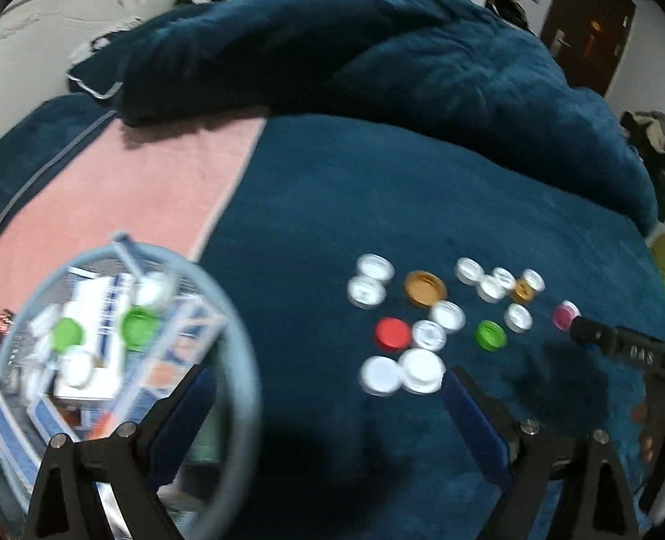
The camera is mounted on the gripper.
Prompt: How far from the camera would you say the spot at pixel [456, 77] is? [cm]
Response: 43.0 centimetres

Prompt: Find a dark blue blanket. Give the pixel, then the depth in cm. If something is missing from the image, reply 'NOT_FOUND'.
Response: [333, 202], 36.3 centimetres

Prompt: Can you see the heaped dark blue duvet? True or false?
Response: true

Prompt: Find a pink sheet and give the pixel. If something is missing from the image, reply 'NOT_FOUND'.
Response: [113, 197]

